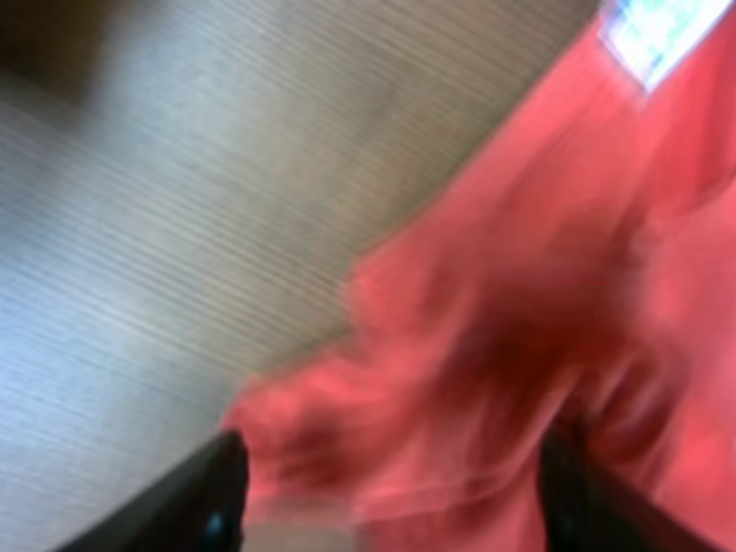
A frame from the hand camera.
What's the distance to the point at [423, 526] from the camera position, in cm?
15.9 centimeters

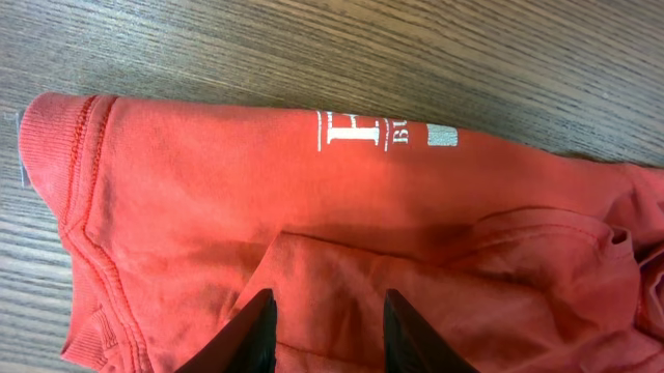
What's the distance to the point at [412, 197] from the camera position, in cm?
16.0 centimeters

